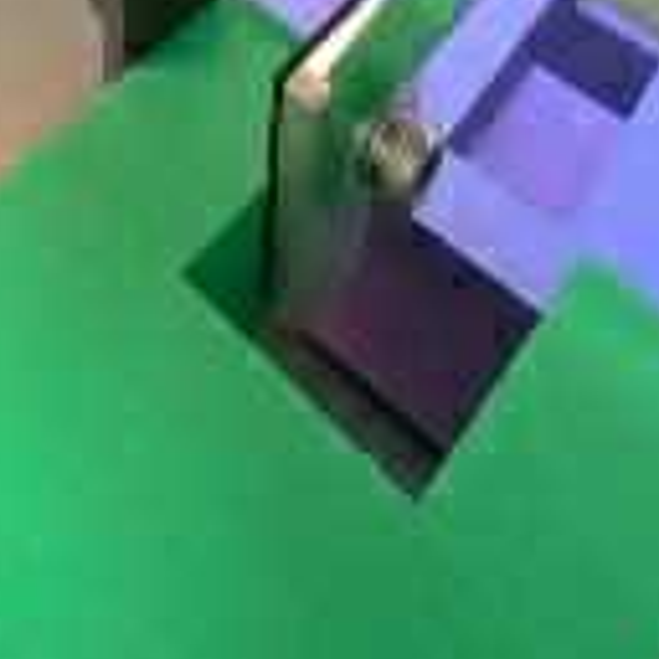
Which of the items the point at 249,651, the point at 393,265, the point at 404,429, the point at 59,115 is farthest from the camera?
the point at 59,115

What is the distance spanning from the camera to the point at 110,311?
111 mm

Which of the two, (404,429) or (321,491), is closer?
(321,491)

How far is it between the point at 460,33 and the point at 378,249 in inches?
2.45

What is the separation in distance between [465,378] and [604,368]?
0.310 ft

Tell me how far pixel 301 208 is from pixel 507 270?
8.6cm

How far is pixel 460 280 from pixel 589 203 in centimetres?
3.8

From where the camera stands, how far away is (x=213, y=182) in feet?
0.408

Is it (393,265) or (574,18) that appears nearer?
(393,265)

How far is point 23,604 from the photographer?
0.293ft

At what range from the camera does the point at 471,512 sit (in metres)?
0.104

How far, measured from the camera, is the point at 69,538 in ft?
0.309

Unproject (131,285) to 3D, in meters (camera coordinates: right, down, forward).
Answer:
(-0.028, -0.005, 0.113)

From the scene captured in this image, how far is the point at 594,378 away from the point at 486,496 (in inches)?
0.89

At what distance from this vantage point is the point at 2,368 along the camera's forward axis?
0.104m

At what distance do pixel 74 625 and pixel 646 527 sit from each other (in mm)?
71

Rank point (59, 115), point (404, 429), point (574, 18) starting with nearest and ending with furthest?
point (404, 429), point (59, 115), point (574, 18)

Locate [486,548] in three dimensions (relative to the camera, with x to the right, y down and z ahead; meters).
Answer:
(0.019, 0.020, 0.102)

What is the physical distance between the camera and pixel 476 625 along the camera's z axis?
0.319 feet

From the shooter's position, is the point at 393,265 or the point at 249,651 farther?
the point at 393,265

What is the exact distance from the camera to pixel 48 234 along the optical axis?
116 mm

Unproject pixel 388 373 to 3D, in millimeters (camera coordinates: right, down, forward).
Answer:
(16, 9, 228)

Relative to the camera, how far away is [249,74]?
139 millimetres
